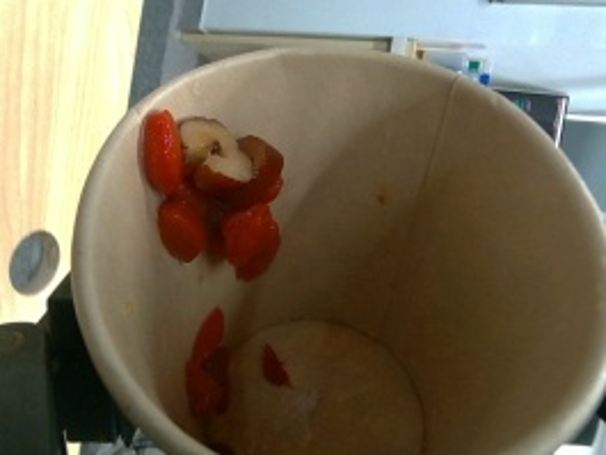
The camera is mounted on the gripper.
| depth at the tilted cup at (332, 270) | 15.0 centimeters |
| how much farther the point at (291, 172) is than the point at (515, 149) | 3.2 centimeters |
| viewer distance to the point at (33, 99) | 33.0 centimeters |
